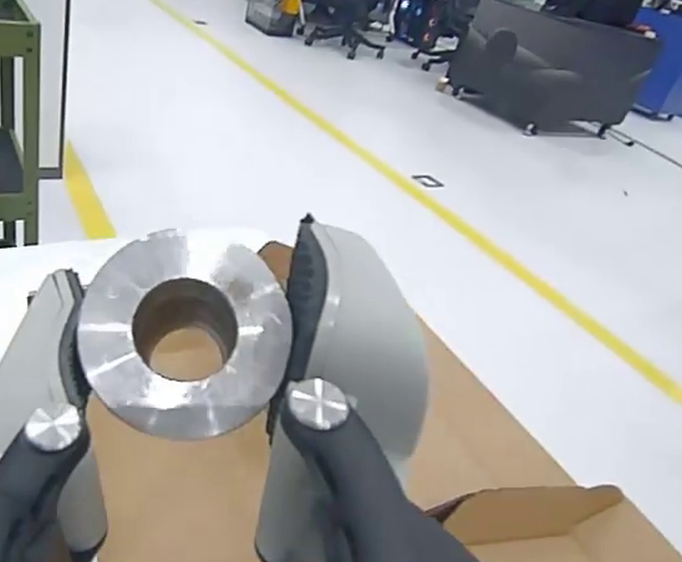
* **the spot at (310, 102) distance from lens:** 337 cm
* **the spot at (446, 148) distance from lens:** 324 cm
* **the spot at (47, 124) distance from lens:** 199 cm
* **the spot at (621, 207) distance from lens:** 317 cm
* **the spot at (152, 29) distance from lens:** 391 cm
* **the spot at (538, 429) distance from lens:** 160 cm
